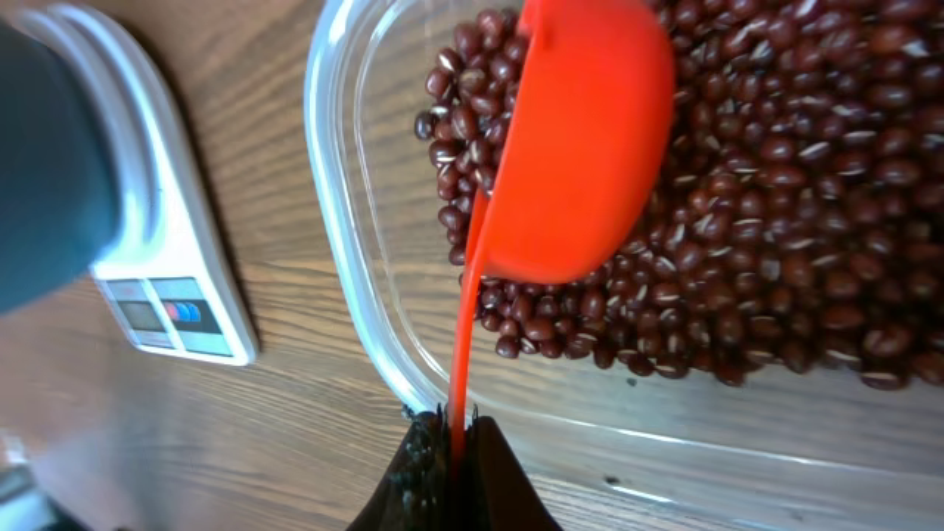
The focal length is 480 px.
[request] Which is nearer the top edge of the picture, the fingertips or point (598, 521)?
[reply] the fingertips
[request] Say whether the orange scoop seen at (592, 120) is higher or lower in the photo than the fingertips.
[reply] higher
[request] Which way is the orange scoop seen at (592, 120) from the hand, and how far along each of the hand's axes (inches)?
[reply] right by 1.0 inches; up by 2.3 inches; forward by 1.0 inches
